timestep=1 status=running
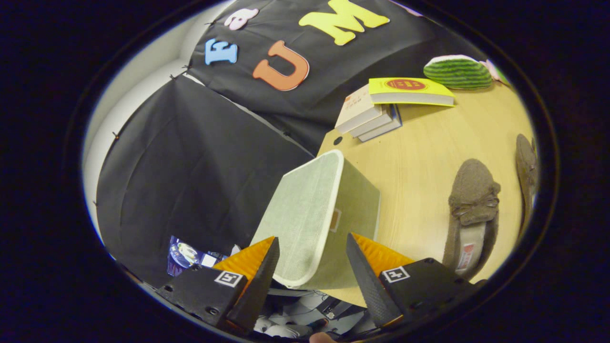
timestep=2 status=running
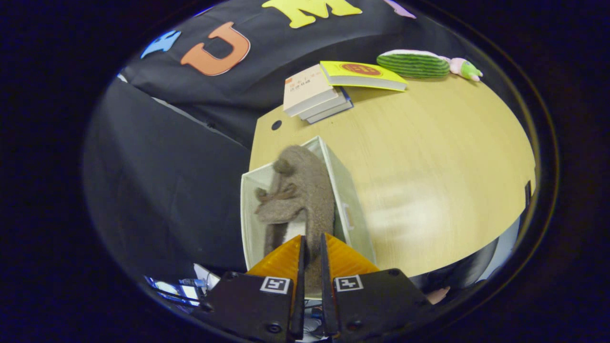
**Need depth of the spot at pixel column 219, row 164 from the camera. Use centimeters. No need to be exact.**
About 82 cm

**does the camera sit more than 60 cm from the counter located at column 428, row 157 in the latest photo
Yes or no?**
No

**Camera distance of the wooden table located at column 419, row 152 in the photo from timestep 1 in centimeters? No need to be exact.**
About 31 cm

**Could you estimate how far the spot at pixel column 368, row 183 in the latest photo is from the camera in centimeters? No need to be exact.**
About 35 cm

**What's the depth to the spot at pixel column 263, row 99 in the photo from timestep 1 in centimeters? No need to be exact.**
About 83 cm

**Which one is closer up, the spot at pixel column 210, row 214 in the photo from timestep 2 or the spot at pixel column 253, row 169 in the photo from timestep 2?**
The spot at pixel column 253, row 169 in the photo from timestep 2

